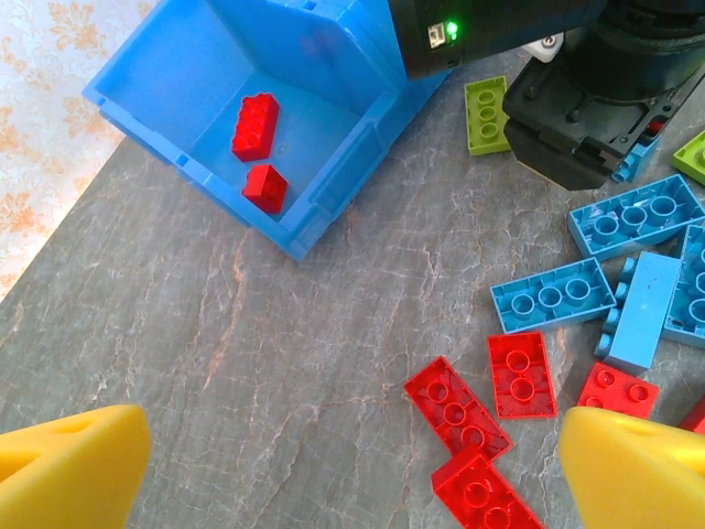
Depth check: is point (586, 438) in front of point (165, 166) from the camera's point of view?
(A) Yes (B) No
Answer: A
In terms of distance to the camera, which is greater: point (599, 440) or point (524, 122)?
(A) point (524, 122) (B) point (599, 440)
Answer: A
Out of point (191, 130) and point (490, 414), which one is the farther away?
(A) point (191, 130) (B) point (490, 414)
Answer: A
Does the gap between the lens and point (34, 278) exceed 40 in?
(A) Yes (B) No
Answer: B
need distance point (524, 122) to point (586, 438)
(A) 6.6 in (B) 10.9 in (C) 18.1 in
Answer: A
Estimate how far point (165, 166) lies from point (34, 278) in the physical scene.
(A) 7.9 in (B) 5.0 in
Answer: A
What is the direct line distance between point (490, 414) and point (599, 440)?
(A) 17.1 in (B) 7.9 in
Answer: B
